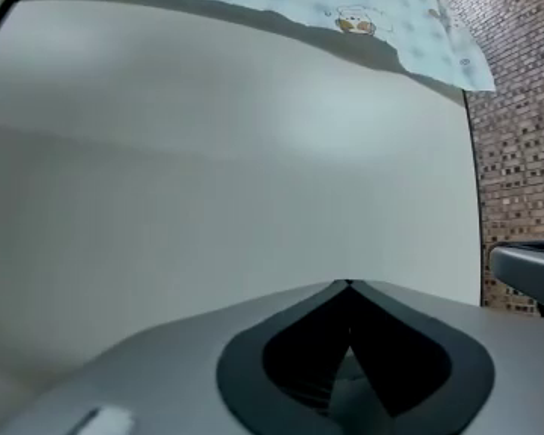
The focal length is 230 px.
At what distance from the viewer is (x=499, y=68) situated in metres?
1.20

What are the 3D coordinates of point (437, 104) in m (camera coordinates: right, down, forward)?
(0.304, -0.210, 0.316)

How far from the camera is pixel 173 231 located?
0.790 ft

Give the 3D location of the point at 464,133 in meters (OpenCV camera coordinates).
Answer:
(0.383, -0.162, 0.328)

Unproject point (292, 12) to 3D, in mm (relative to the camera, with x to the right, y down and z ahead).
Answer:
(8, -284, 246)

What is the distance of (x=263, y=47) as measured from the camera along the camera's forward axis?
26.2cm

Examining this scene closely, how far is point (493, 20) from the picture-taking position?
1.13 metres

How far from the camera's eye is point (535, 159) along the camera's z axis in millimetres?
973

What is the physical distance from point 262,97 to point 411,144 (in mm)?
240

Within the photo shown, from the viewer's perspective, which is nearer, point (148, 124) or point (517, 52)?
point (148, 124)

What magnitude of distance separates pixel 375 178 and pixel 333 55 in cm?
20.2

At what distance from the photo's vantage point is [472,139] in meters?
0.33

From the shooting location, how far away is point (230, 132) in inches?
9.96

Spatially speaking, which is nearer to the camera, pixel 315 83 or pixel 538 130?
pixel 315 83

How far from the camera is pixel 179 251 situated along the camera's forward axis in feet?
0.79

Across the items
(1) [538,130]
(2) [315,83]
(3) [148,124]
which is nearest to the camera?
(3) [148,124]

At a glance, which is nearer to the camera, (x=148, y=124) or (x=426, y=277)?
(x=148, y=124)

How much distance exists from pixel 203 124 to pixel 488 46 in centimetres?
311.1

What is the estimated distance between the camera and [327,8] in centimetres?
26.2

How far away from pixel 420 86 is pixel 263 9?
306 millimetres

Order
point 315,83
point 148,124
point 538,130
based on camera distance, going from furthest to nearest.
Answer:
point 538,130
point 315,83
point 148,124

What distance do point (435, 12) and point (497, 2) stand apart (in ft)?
9.65

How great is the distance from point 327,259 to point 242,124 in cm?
18.5
